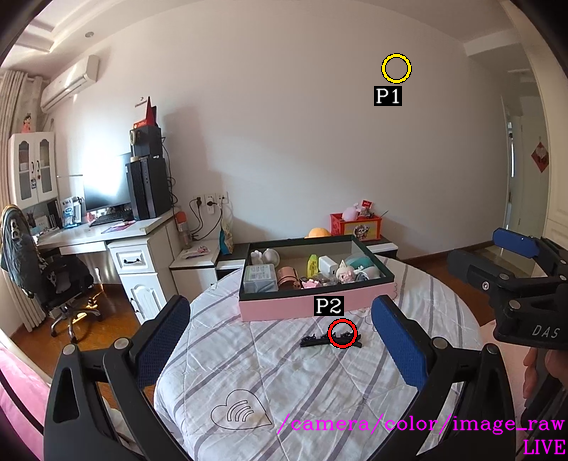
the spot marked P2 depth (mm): 297
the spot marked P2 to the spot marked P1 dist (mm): 2050
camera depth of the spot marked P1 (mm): 1263
